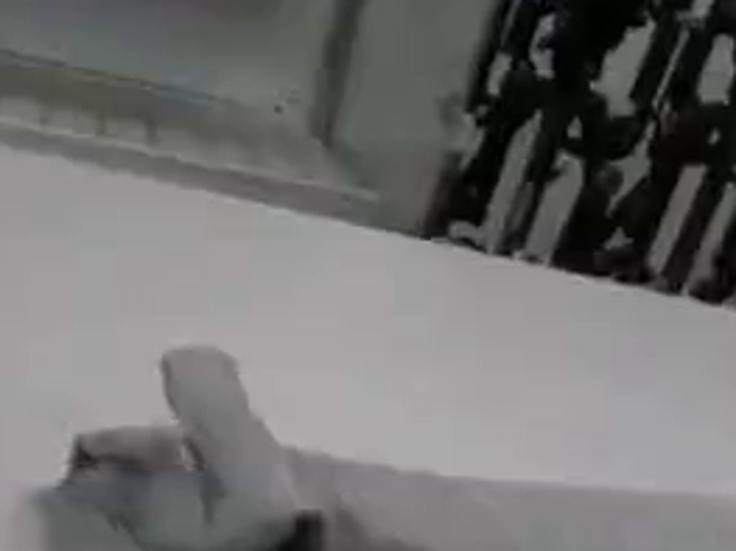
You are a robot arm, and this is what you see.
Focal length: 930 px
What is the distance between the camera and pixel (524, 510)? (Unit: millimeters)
I'd say 300 mm.
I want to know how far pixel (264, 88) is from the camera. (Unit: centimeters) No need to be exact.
Depth: 133 cm.
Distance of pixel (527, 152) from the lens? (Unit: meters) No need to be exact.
Its depth is about 1.26 m.
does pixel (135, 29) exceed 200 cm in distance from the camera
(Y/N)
N.
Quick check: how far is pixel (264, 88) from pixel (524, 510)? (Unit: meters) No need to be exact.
Best guess: 1.10 m.
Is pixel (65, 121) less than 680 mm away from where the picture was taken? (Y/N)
N.
